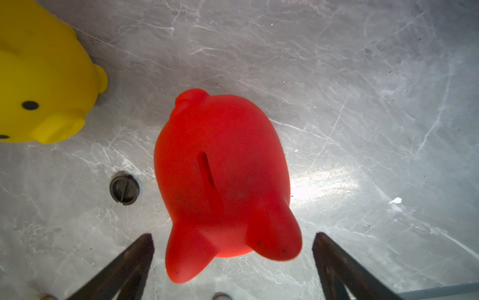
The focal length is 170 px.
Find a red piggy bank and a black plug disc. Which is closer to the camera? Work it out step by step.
Red piggy bank: pixel (222, 176), depth ~ 9.5 cm
Black plug disc: pixel (125, 186), depth ~ 20.2 cm
Compare the depths: 9.5 < 20.2
Closer to the camera: red piggy bank
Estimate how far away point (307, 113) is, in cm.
17.9
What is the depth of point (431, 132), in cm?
17.6
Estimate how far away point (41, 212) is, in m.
0.22
